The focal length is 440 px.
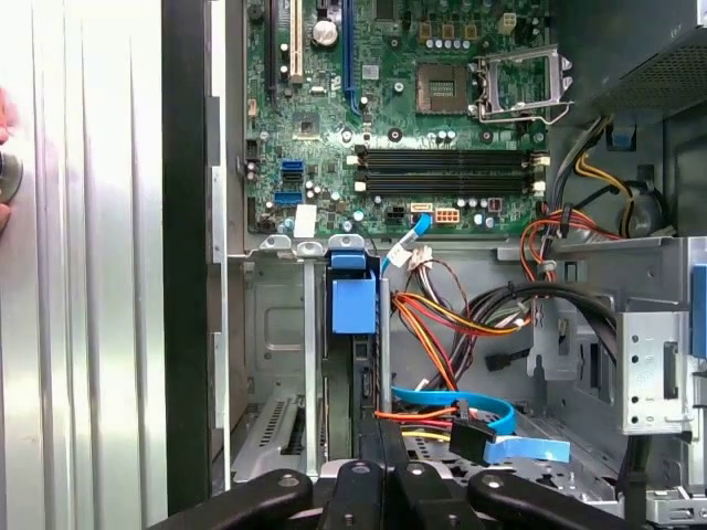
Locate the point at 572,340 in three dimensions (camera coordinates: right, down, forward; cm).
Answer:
(16.0, 5.1, 31.7)

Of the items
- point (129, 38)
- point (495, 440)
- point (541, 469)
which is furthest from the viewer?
point (129, 38)

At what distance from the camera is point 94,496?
0.366 metres

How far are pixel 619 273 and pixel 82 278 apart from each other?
0.404m

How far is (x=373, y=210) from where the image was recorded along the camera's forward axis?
0.353m

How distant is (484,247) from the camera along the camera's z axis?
367 mm

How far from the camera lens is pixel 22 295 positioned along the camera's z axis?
0.361 metres

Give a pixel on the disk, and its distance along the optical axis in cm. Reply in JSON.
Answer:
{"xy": [354, 304], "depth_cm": 21.3}

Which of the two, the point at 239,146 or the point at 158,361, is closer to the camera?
the point at 239,146

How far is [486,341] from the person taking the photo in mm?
374

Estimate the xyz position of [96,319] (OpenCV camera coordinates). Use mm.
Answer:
(-216, 41, 365)

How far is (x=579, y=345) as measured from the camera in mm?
364

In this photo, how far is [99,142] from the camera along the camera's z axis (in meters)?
0.363

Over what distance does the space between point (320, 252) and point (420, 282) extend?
0.156 metres

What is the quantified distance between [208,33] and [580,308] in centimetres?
27.0

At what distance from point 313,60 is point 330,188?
105 millimetres

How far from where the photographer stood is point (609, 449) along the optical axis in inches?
11.00

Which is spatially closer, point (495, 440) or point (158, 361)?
point (495, 440)
